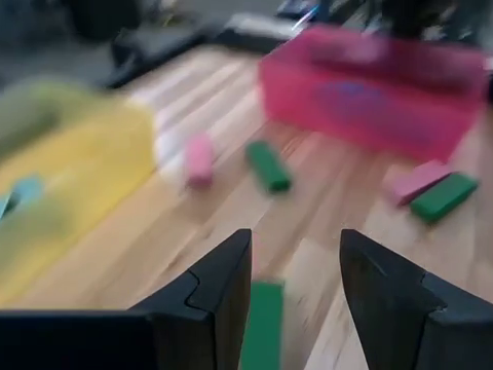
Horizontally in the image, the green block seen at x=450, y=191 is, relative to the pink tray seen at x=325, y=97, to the right.
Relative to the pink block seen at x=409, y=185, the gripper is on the left.
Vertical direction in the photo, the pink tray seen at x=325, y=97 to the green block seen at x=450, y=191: down.
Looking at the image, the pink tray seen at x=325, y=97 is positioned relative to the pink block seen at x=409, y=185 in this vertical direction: up.
